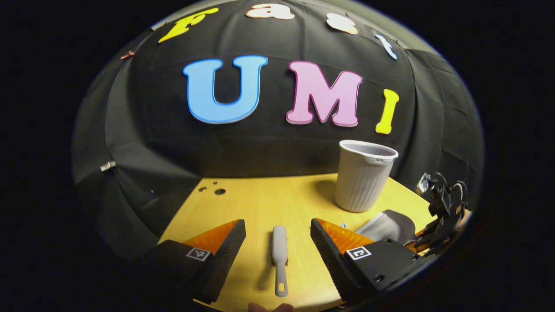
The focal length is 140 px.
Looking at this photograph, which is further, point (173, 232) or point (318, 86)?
point (318, 86)

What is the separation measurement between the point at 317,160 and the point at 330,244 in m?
0.54

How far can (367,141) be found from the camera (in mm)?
564

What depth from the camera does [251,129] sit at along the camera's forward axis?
1.653 feet

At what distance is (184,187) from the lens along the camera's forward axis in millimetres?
563

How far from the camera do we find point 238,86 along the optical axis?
1.348ft

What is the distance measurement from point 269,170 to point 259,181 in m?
0.10

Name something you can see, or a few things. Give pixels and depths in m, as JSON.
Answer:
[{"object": "small broom", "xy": [280, 256], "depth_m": 0.242}]

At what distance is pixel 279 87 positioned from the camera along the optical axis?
43.8 cm

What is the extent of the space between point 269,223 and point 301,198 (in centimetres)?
18.0

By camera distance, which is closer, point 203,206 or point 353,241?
point 353,241

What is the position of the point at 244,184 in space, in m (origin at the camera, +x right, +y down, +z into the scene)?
(-0.151, 0.135, 0.629)

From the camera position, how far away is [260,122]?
0.50 metres

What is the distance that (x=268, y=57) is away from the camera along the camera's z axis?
1.232 ft

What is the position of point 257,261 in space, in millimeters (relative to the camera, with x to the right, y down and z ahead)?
(-47, 295, 258)

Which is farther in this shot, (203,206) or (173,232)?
(203,206)

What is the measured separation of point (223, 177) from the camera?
1.972 feet

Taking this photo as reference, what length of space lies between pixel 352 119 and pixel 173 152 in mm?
796
